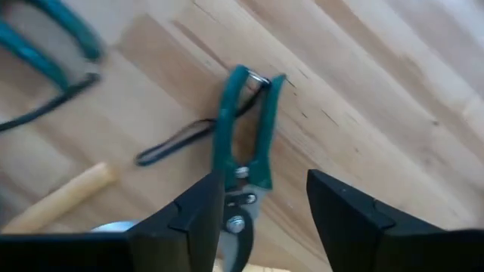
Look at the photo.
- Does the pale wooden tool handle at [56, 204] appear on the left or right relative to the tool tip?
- left
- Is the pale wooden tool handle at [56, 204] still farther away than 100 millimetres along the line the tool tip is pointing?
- no
